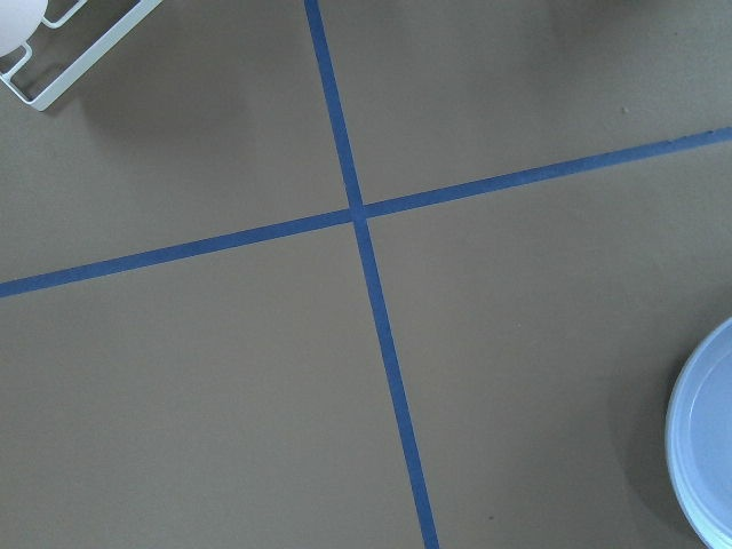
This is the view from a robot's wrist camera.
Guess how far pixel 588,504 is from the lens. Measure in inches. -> 14.8
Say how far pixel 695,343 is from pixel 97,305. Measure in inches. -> 16.8
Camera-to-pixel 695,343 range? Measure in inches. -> 15.0
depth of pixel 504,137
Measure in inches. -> 15.1
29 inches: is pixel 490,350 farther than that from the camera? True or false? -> false
